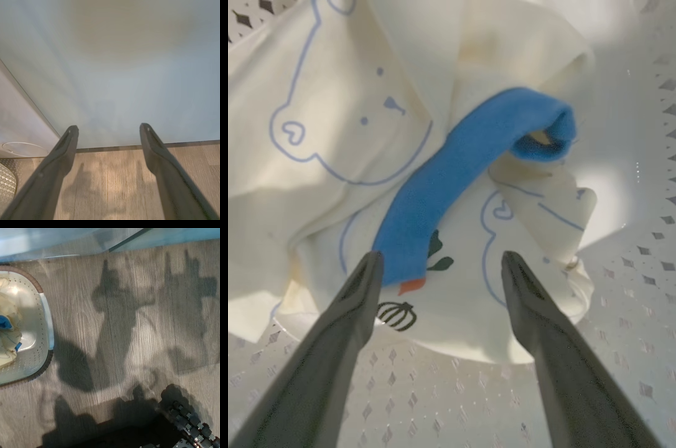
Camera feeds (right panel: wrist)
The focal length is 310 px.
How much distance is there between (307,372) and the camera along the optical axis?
2.41 inches

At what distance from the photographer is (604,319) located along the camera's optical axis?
14.1 centimetres

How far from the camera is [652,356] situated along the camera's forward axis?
11.9cm

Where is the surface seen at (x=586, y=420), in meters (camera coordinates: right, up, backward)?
(0.025, -0.036, -0.056)

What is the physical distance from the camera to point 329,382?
6.2 cm

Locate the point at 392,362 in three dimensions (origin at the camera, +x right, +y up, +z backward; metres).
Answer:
(-0.035, -0.081, -0.176)

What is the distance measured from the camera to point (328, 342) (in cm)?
6.8

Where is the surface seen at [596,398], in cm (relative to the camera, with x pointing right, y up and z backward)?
(2.8, -3.3, -5.8)

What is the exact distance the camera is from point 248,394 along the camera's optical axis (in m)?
0.163

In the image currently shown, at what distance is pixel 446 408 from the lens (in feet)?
0.475

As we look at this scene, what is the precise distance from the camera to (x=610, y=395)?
0.058m

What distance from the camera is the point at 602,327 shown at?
0.139 meters
